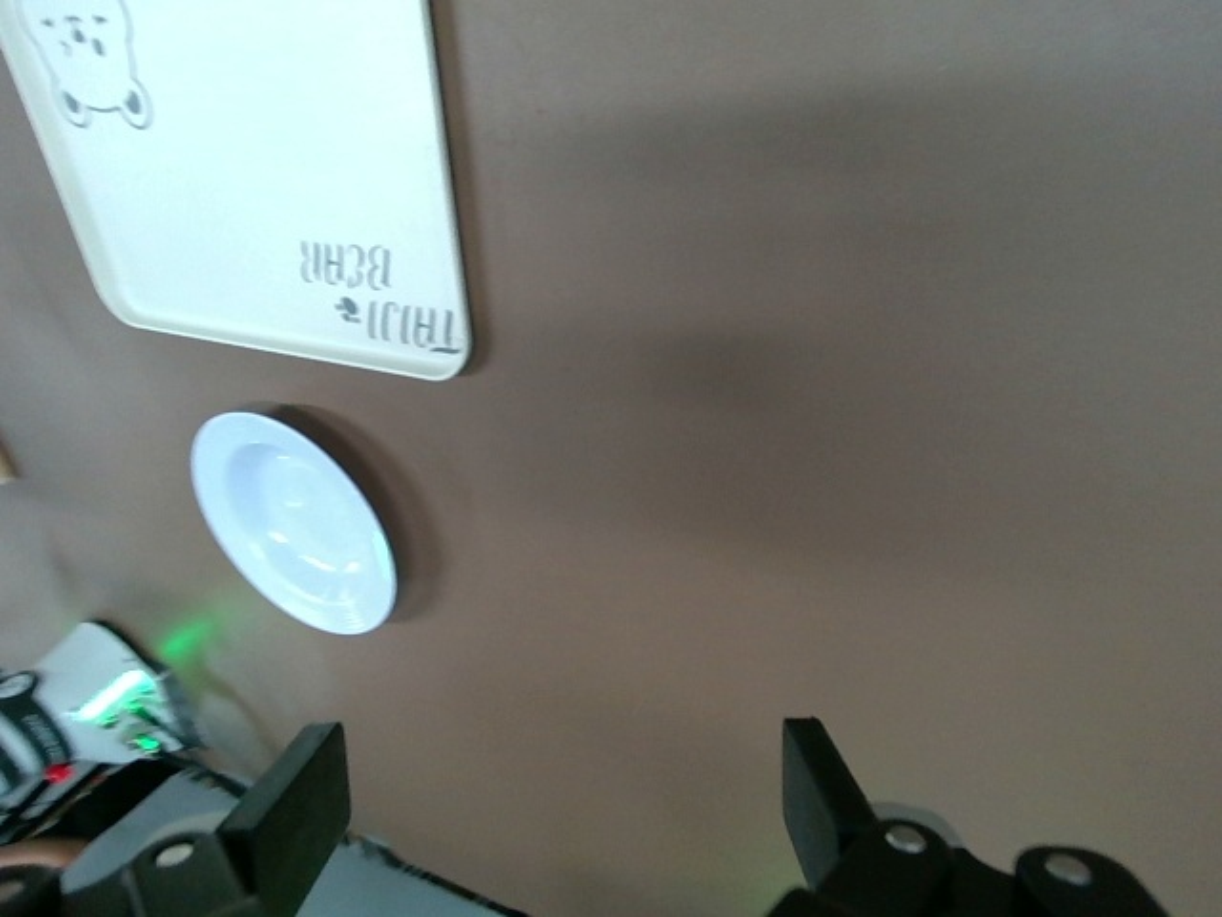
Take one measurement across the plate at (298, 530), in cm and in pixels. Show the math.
Physical size ~ 21.9 cm
Edge pixels: (207, 422), (380, 624)
Apparent size = sqrt((380 - 207)**2 + (624 - 422)**2) = 266 px
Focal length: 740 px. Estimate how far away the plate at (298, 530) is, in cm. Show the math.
Depth = focal length * physical size / apparent size = 740 * 21.9 / 266 = 60.9 cm
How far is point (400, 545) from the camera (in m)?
0.62
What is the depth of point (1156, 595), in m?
0.37
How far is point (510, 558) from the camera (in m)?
0.57
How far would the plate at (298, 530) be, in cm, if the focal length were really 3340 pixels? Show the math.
Depth = focal length * physical size / apparent size = 3340 * 21.9 / 266 = 275.0 cm
